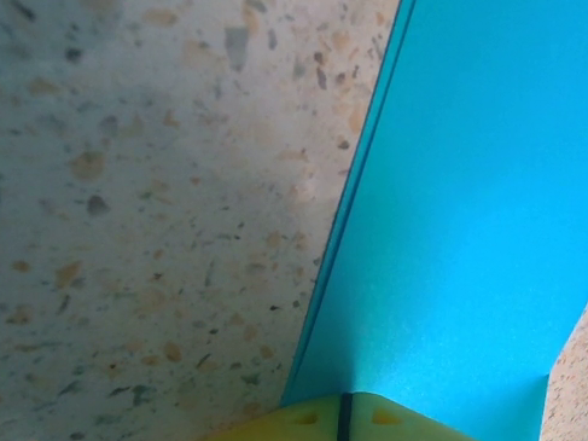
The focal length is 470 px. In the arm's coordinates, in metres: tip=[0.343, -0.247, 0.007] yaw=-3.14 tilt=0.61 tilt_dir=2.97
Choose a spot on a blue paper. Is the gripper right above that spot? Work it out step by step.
Blue paper: pixel (542, 75)
Where the gripper would land: (339, 412)
Error right in the image ≈ 0.042 m
Error up in the image ≈ 0.060 m
Image right, in the arm's axes = (cos(yaw), sin(yaw)) = (cos(-3.14), sin(-3.14)) = (-1.000, -0.002)
Image up, in the arm's axes = (-sin(yaw), cos(yaw)) = (0.002, -1.000)
Move = error right × image right + error up × image up = 0.042 × (-1.000, -0.002) + 0.060 × (0.002, -1.000) = (-0.042, -0.060) m
Target = tip + move = (0.343, -0.247) + (-0.042, -0.060) = (0.301, -0.307) m
Length of the move = √((-0.042)² + (-0.060)²) = 0.073 m
Lined up (within 0.02 m)? 0.073 ≥ 0.02, so no
